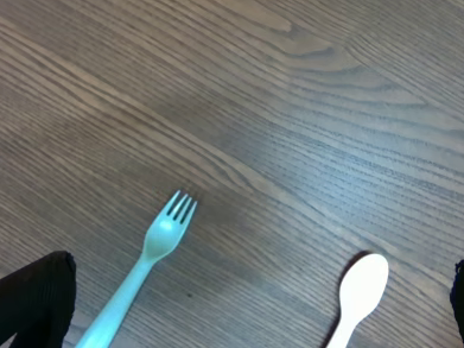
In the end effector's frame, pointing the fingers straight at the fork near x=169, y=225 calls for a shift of 75 millimeters to the left and 121 millimeters down.
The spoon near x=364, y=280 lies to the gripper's right.
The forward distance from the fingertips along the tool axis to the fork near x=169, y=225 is 166 millimeters.
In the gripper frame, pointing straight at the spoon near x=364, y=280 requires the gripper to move down.
